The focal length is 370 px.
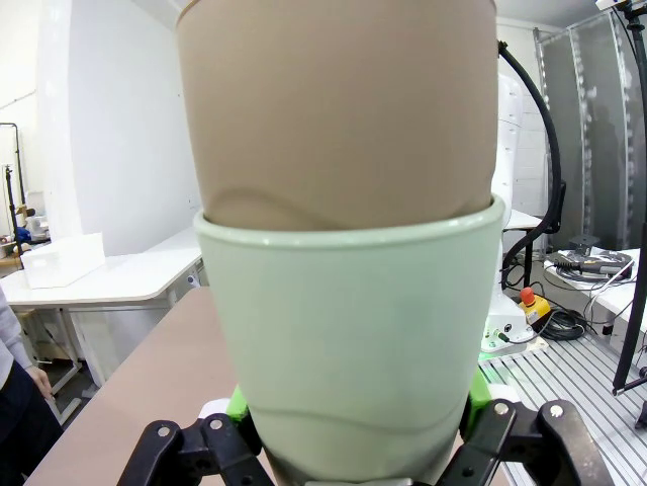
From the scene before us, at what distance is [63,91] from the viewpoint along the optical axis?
1.497 m

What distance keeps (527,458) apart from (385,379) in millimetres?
58

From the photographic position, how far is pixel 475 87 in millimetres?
63

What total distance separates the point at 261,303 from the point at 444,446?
0.068 meters

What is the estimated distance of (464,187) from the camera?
6.8cm

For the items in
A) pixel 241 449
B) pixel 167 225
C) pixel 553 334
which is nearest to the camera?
pixel 241 449

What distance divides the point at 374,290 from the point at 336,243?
11mm

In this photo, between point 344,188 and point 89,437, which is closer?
point 344,188

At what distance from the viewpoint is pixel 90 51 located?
1651mm

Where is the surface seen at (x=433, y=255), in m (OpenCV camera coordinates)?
(0.020, 0.001, 0.067)

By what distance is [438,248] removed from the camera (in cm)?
6.6

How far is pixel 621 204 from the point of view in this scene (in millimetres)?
2425

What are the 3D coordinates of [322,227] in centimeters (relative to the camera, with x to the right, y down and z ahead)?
(0.0, -0.4, 6.6)

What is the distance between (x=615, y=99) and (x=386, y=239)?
356.0 cm

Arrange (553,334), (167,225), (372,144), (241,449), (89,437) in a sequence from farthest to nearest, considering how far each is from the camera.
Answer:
1. (167,225)
2. (553,334)
3. (89,437)
4. (241,449)
5. (372,144)

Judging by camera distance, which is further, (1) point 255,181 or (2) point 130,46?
(2) point 130,46

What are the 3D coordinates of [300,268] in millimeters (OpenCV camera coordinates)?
(-5, 3, 67)

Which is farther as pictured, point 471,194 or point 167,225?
point 167,225

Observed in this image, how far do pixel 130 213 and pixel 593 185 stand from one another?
12.850 feet

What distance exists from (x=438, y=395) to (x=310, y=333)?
3.6 cm

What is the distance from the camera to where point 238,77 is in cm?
6.0

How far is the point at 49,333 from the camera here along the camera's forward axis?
77.30 inches

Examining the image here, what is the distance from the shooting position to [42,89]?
147.6 centimetres
